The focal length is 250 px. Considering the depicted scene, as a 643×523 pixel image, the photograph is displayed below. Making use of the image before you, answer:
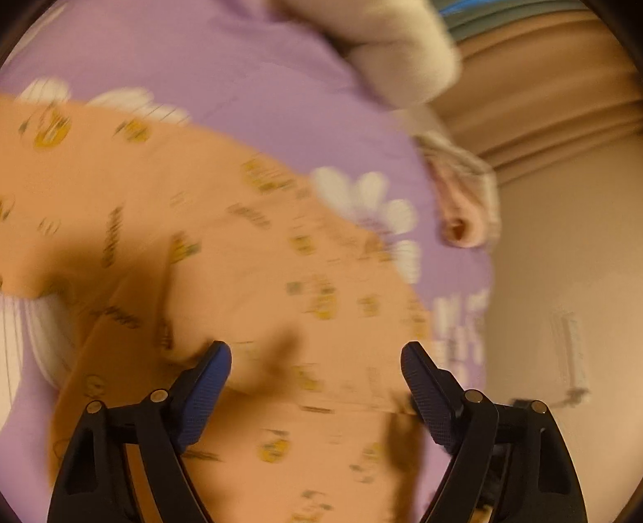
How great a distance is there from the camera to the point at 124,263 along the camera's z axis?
0.11 metres

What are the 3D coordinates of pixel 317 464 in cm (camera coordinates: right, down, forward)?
(-0.2, 15.9, 15.4)

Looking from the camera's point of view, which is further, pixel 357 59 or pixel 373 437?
pixel 357 59

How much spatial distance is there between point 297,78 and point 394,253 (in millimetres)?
279

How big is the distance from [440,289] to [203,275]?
0.42m

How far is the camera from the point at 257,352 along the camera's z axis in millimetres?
160

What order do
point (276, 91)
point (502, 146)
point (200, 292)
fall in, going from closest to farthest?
point (200, 292) → point (276, 91) → point (502, 146)

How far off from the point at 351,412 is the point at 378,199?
0.28 meters

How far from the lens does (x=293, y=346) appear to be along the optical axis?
0.18 metres

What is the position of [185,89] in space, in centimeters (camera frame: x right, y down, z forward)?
(-12.8, -16.8, 17.7)

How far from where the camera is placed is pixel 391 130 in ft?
1.21

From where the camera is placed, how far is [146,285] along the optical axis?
0.12 meters

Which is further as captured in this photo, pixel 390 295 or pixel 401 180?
pixel 401 180

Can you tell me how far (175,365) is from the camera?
116 millimetres

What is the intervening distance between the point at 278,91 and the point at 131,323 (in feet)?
0.94

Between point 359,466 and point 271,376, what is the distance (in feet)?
0.44

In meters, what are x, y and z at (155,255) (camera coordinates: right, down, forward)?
(-0.098, -0.005, 0.128)

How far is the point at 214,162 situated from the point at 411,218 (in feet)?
1.07

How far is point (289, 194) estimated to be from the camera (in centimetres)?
23.7

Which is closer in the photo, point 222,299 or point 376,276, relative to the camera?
point 222,299

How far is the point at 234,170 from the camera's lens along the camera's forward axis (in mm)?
195

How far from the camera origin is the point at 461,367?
0.46 metres

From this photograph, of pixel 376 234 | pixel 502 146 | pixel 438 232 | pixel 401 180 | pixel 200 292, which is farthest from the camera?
pixel 502 146
